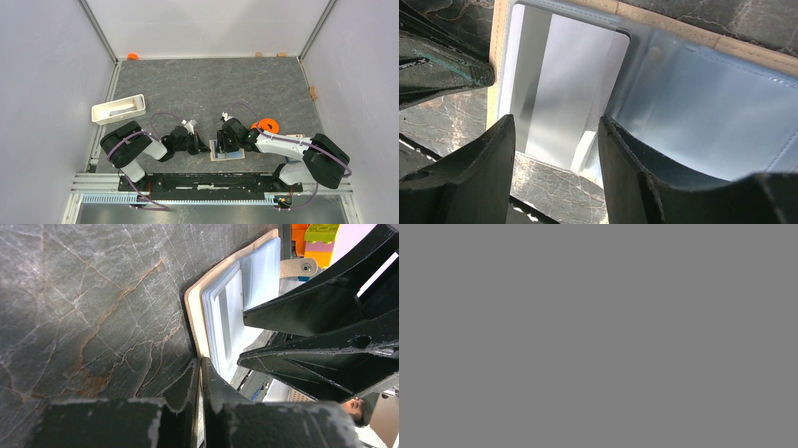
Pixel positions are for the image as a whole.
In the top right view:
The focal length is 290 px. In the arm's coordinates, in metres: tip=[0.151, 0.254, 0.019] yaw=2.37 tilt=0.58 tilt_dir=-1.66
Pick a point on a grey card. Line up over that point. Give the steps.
Grey card: at (571, 58)
Where the gripper would land: (559, 116)
Gap right in the picture ≈ 0.006 m
Gap up in the picture ≈ 0.031 m
Picture right, in the arm's axes = (cos(yaw), sin(yaw)) = (cos(2.37), sin(2.37)) = (-0.717, 0.697)
Picture up, in the arm's axes = (-sin(yaw), cos(yaw)) = (-0.697, -0.717)
Move = gap right × picture right + gap up × picture up = 0.006 × (-0.717, 0.697) + 0.031 × (-0.697, -0.717) = (-0.026, -0.018) m
Target = tip + move = (0.151, 0.254) + (-0.026, -0.018) = (0.125, 0.236) m
Length of the move = √((-0.026)² + (-0.018)²) = 0.032 m
Lined up to begin with (within 0.02 m)? 0.032 ≥ 0.02, so no
